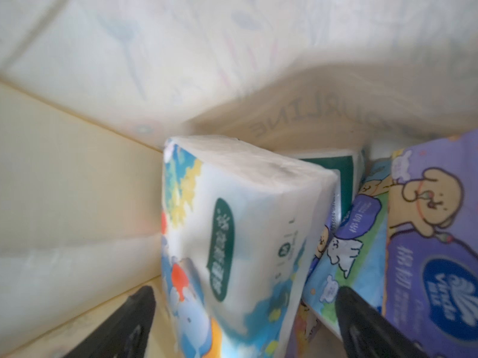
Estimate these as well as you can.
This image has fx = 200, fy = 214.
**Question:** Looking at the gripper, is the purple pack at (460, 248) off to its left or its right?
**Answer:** right

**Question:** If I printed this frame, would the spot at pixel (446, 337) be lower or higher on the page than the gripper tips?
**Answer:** lower

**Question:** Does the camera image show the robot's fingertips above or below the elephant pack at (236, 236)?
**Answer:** below

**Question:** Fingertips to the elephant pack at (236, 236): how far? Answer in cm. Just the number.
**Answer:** 3.5

